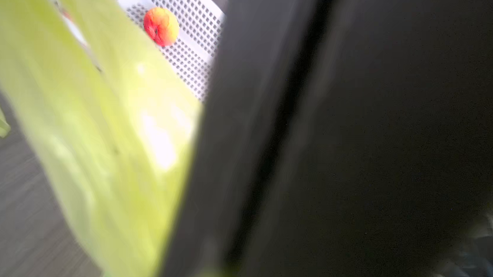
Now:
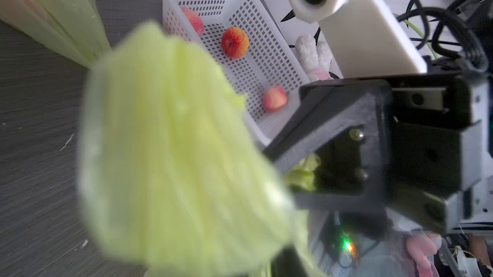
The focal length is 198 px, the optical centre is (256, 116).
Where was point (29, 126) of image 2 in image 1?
out of view
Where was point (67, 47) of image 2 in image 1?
out of view
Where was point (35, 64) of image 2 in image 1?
out of view
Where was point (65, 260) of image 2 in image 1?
out of view
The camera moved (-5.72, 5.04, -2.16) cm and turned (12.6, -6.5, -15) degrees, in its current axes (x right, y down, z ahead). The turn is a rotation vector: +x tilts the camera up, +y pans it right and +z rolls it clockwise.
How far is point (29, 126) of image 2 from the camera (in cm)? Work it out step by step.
Match in image 1: out of view, so can't triangulate
Depth ≈ 23.2 cm
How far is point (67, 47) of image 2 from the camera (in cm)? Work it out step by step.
Match in image 1: out of view, so can't triangulate
Depth ≈ 24.1 cm
